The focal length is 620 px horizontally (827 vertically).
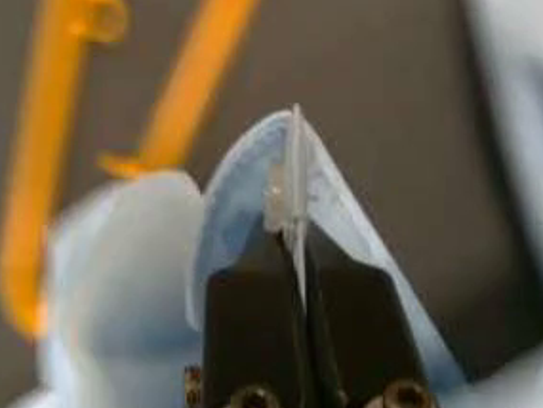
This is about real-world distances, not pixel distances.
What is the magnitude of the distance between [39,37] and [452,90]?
0.196m

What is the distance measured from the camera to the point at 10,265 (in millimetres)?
296

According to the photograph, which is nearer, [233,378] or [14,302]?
[233,378]

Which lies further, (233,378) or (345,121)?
(345,121)

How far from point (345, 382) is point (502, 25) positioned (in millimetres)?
167

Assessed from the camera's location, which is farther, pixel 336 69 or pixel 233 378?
pixel 336 69

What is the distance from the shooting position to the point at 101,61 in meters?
0.291

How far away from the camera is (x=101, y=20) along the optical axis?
29.2cm

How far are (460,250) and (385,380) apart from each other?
16.1cm

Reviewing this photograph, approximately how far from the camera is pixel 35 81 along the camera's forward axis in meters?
0.299

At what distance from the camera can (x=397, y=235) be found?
25.5 cm

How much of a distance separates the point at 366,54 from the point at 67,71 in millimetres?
141

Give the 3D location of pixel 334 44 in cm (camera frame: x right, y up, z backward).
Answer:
(2.6, 5.0, -27.0)

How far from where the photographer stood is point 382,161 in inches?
10.26

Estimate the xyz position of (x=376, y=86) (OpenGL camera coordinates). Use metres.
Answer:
(0.043, 0.036, -0.265)

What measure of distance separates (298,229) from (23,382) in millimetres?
215

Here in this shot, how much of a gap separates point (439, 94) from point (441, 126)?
0.010 m

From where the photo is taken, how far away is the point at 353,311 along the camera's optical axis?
4.42 inches

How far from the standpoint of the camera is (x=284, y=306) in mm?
114

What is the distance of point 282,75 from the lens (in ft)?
0.895

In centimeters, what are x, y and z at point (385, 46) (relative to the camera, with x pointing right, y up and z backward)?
(4.7, 4.9, -26.6)
